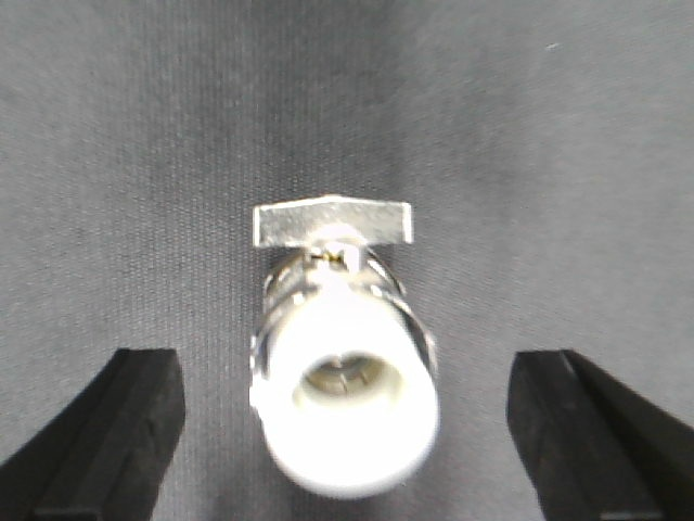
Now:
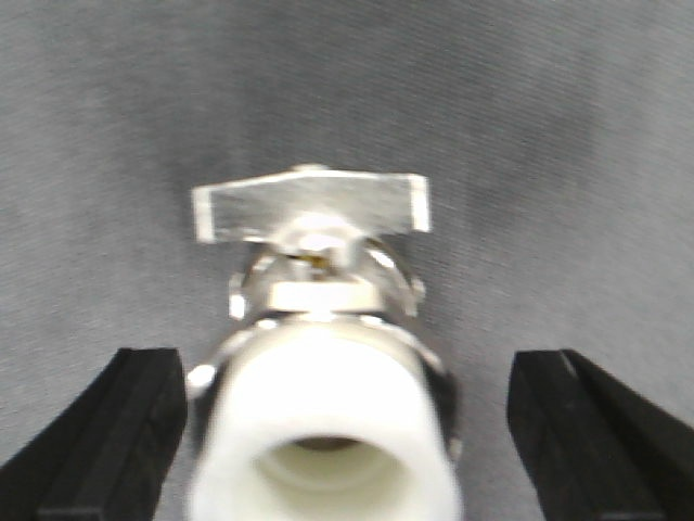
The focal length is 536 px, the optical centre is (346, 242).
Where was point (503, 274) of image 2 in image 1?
[465, 290]
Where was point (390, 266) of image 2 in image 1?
[382, 274]
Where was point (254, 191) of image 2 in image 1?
[291, 210]
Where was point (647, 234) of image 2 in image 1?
[572, 262]
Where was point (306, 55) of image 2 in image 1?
[320, 121]
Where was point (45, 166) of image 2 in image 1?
[112, 196]
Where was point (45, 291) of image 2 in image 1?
[99, 297]
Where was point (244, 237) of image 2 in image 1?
[282, 242]
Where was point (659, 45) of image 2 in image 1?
[574, 123]
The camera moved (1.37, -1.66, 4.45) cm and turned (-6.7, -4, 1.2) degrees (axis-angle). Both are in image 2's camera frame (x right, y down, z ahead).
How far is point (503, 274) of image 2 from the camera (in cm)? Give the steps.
Same point in image 1: (465, 290)
Lens distortion: small
With the camera's turn undone = (465, 290) rotated by (6.7, 4, -1.2) degrees = (505, 225)
Shift in y = 225 - 274 = -49 px
Pixels from centre = 225 - 242 = -17 px
Depth = (focal length * move down - pixels from centre * move ahead) / shift = (536 * (-1.66) - (-17) * 4.45) / (-49) = (-889.76 - (-75.65)) / (-49) = -814.11 / (-49) = 16.6 cm
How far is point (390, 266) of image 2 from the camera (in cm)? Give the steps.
Same point in image 1: (382, 274)
Lens distortion: small
With the camera's turn undone = (382, 274) rotated by (6.7, 4, -1.2) degrees = (420, 210)
Shift in y = 210 - 266 = -56 px
Pixels from centre = 210 - 242 = -32 px
Depth = (focal length * move down - pixels from centre * move ahead) / shift = (536 * (-1.66) - (-32) * 4.45) / (-56) = (-889.76 - (-142.4)) / (-56) = -747.36 / (-56) = 13.3 cm
